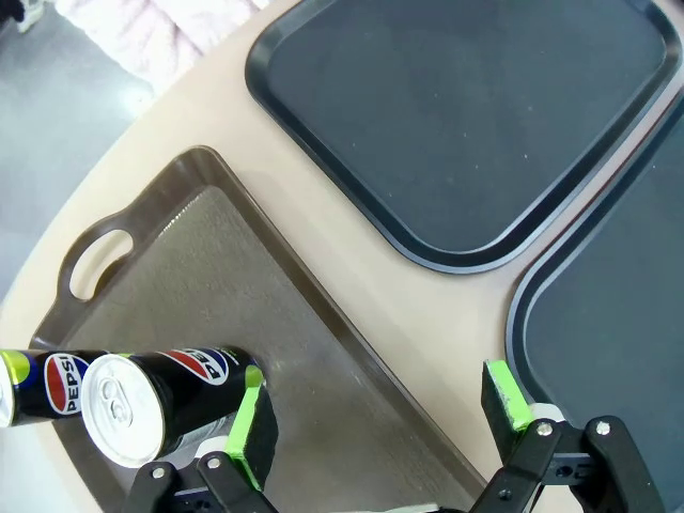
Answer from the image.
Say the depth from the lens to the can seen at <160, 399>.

0.142 m

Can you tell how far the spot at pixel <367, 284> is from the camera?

0.249 m

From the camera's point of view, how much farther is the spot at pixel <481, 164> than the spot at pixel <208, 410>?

0.064 m

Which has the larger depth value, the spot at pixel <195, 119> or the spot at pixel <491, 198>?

the spot at pixel <195, 119>

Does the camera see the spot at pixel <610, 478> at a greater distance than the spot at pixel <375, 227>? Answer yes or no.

no

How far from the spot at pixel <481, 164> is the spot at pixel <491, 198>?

0.025 m

